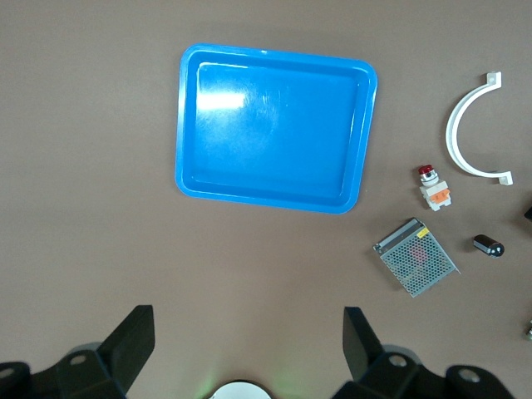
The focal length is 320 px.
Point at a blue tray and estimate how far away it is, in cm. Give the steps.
Pixel: (274, 122)
Edge pixels: (178, 117), (368, 139)
Span in the image = √((368 - 178)² + (139 - 117)²) = 191 px
Actual span ≈ 33.2 cm
Distance = focal length × actual span / span in the image = 320 × 33.2 / 191 = 55.6 cm
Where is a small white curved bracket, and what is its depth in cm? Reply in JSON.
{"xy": [494, 78], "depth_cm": 53.6}
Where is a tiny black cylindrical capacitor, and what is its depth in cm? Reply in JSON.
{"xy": [486, 244], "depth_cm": 58.7}
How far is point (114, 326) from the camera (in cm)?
69.6
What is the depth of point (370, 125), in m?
0.551
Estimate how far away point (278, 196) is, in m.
0.597
